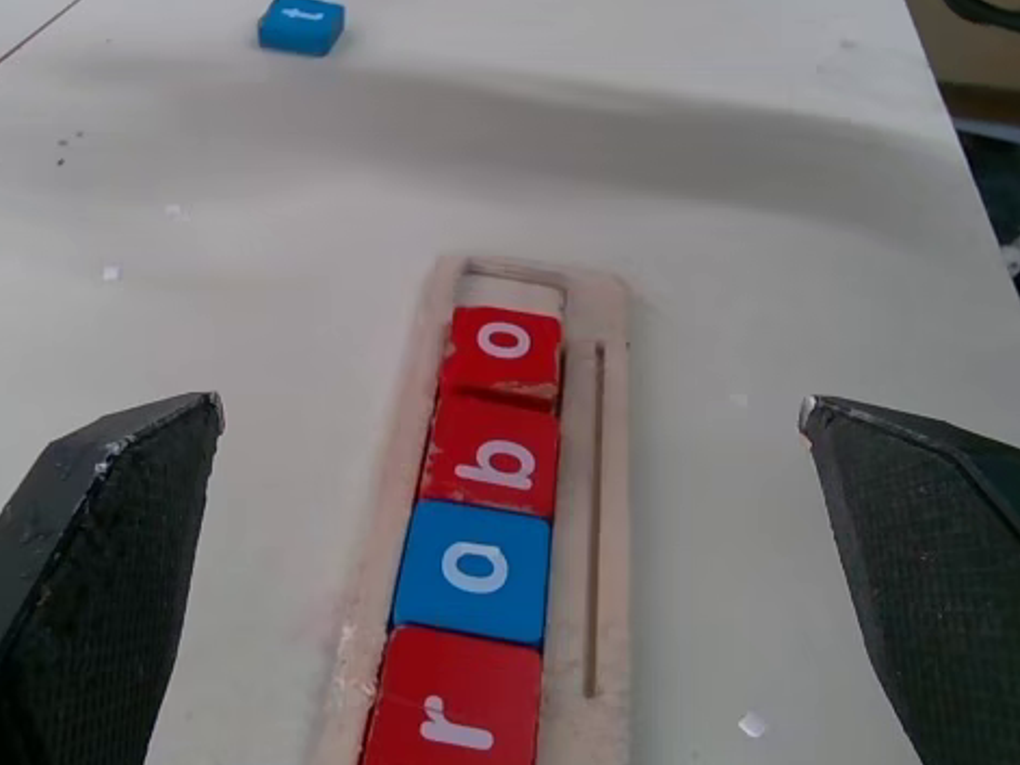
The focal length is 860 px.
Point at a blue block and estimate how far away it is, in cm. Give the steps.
Position in the image: (302, 20)
Edge pixels: (261, 19), (340, 32)
Size in pixels = sqrt((340 - 261)^2 + (32 - 19)^2) = 80 px
Real size: about 3.3 cm
Distance = focal length * real size / size in pixels = 860 * 3.3 / 80 = 35.5 cm
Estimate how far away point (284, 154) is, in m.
0.300
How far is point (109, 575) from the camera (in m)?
0.072
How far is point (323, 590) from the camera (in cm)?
18.6
